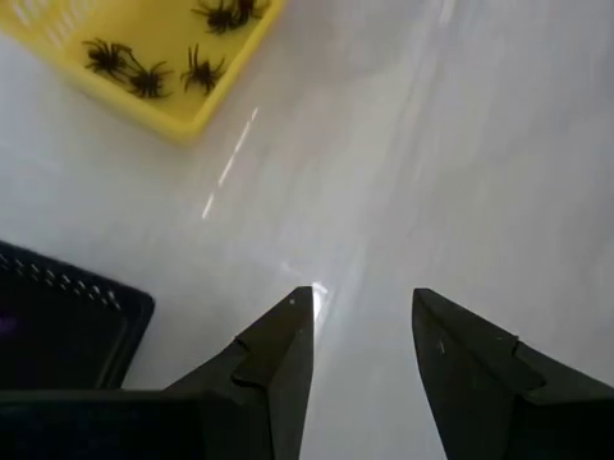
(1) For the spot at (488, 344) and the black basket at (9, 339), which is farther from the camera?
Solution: black basket at (9, 339)
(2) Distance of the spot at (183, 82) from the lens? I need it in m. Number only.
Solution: 0.26
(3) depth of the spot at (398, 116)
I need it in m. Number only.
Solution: 0.30
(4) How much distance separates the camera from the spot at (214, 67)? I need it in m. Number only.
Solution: 0.27
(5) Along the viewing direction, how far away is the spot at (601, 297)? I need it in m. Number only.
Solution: 0.30
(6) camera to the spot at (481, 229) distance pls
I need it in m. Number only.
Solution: 0.29
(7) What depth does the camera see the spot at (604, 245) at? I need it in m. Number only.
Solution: 0.32
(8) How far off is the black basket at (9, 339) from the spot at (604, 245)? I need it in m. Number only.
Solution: 0.40
